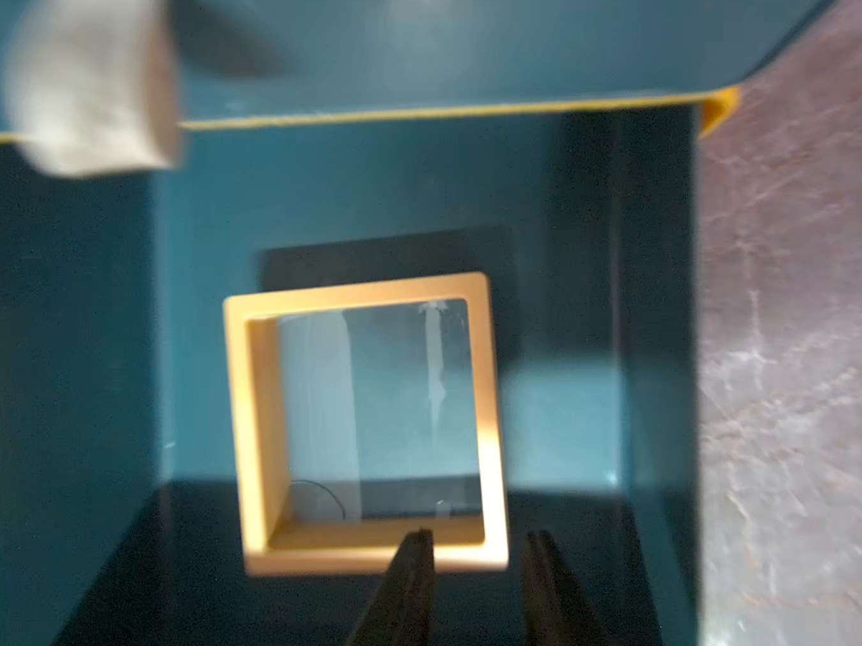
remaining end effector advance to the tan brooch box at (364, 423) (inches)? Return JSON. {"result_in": 3}
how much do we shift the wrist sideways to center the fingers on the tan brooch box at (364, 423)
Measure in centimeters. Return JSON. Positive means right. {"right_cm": -4}
